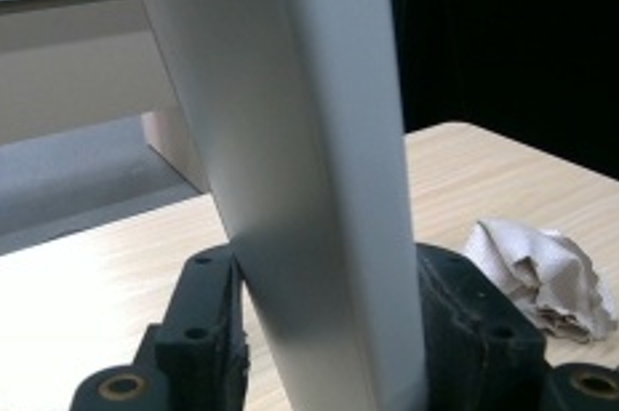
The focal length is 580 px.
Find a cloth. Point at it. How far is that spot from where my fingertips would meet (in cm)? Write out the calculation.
Where the fingertips would meet: pixel (325, 290), depth ≈ 11.4 cm
Cloth: pixel (529, 260), depth ≈ 39.2 cm
Ahead = object depth - fingertip depth = 39.2 - 11.4 = 27.8 cm
Right of the fingertips ≈ 16.2 cm
Down from the fingertips ≈ -0.2 cm
Straight-line distance = √(ahead² + right² + down²) = √(27.8² + 16.2² + (-0.2)²) = 32.2 cm
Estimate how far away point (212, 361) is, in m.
0.074
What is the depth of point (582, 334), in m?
0.382
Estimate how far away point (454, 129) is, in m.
0.694
